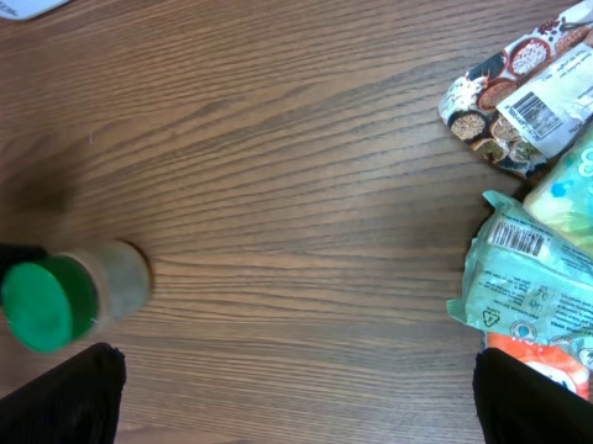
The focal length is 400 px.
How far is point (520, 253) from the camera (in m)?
0.216
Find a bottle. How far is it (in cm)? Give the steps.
Pixel: (72, 291)
Opposite edges: (65, 252), (88, 332)
Apparent size = sqrt((88 - 65)^2 + (332 - 252)^2) = 83 px
Actual size ≈ 5.9 cm
Depth = focal length * actual size / apparent size = 400 * 5.9 / 83 = 28.4 cm
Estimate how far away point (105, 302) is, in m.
0.289
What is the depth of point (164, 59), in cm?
31.5
